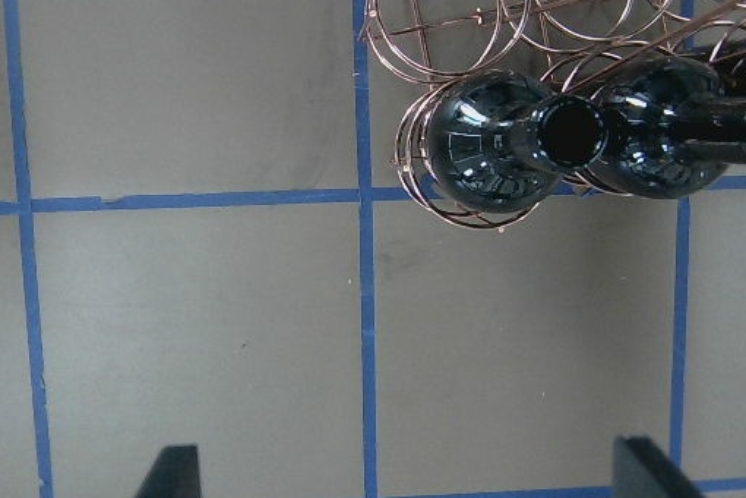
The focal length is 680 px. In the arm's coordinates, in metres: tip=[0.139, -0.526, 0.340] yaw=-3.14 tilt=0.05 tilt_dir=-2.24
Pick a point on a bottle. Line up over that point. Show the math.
Bottle: pixel (483, 172)
Spot straight below the gripper: (354, 260)
Offset right in the picture ≈ 0.056 m
Offset up in the picture ≈ 0.065 m
Picture right, in the arm's axes = (cos(yaw), sin(yaw)) = (cos(-3.14), sin(-3.14)) = (-1.000, -0.002)
Picture up, in the arm's axes = (-sin(yaw), cos(yaw)) = (0.002, -1.000)
Move = offset right · picture right + offset up · picture up = 0.056 · (-1.000, -0.002) + 0.065 · (0.002, -1.000) = (-0.056, -0.065) m
New position = tip + move = (0.139, -0.526) + (-0.056, -0.065) = (0.083, -0.591) m
Length of the move = √((-0.056)² + (-0.065)²) = 0.086 m
Lined up before moving (within 0.02 m)? 0.086 ≥ 0.02, so no
